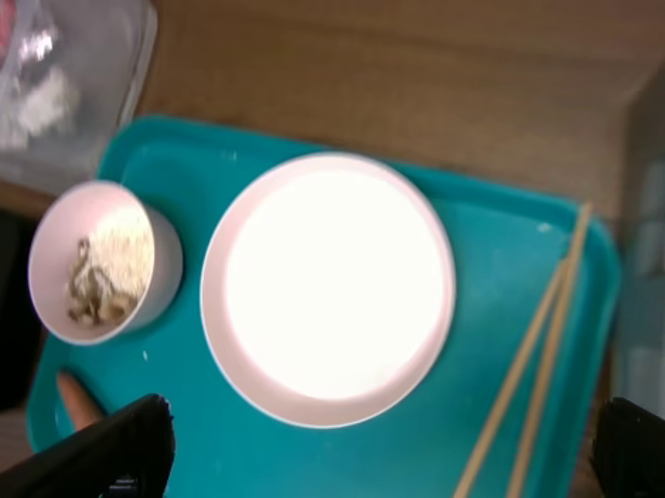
**Tell me which way, left or right, the TCP should go for the bowl at pixel (95, 198).**
Left.

**What's the vertical misalignment between the gripper heading and the teal tray at pixel (255, 461), seen in the wrist cam? Roughly is fine. Say it as you would aloud.**
Down: twenty-one centimetres.

**The plate at pixel (327, 275) closer than 38 centimetres to the fingertips? Return a boolean.**
True

**Distance from the jaw tips to the bowl at pixel (95, 198) along the approach axis? Roughly is fine. Say it as you would aloud.**
Twenty-seven centimetres.

**which way to nudge the arm for the teal tray at pixel (255, 461), left or right**
Left.

